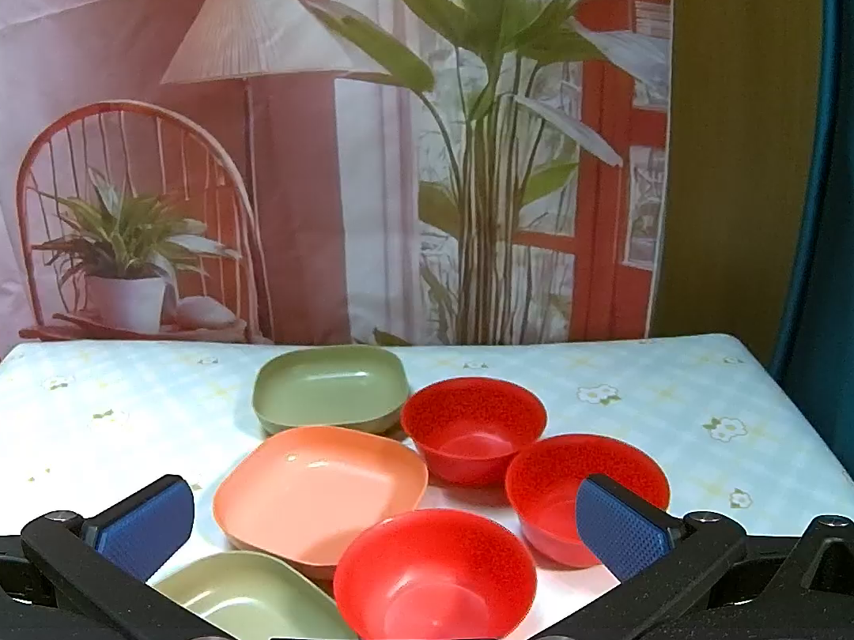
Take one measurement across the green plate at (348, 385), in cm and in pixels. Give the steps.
True size ≈ 15.2 cm
Opposite edges: (253, 389), (409, 388)
Apparent size = √((409 − 253)² + (389 − 388)²) = 156 px
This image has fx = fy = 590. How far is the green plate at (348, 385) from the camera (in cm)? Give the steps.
Distance = focal length × true size ÷ apparent size = 590 × 15.2 ÷ 156 = 57.5 cm
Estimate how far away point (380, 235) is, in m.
0.720
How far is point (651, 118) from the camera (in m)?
0.598
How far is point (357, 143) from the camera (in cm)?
66.9
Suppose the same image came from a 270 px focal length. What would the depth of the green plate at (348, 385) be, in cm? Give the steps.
Distance = focal length × true size ÷ apparent size = 270 × 15.2 ÷ 156 = 26.3 cm
